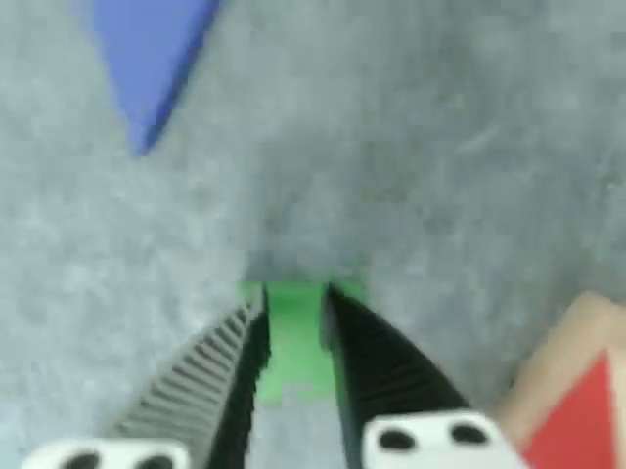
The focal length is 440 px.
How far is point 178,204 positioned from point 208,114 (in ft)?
0.084

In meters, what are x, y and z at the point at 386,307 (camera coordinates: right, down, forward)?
(0.022, 0.021, 0.130)

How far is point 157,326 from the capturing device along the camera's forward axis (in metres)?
0.131

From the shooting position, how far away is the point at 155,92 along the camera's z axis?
0.109 metres

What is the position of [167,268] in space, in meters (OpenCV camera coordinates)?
(-0.041, 0.010, 0.125)

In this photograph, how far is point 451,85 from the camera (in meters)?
0.111

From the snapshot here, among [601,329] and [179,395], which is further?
[601,329]

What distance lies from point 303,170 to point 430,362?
0.057 meters

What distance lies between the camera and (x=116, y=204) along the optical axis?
11.9 cm

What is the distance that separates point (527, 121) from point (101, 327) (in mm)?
131

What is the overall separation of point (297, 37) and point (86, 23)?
5.1cm

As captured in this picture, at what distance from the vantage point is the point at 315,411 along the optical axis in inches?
5.55

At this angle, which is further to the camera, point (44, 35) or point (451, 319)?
point (451, 319)

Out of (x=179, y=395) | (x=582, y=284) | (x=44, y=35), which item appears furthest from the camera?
(x=582, y=284)

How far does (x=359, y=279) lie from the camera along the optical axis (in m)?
0.127

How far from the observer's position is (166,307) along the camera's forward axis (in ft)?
0.423

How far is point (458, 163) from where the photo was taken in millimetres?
117

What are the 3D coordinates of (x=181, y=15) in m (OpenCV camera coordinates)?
(-0.030, -0.051, 0.104)

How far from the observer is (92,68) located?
0.109 metres

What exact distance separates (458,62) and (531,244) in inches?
2.14

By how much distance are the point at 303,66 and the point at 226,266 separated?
57mm

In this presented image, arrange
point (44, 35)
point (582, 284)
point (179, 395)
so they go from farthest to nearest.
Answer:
point (582, 284), point (44, 35), point (179, 395)

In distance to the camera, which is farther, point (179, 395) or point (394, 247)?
point (394, 247)
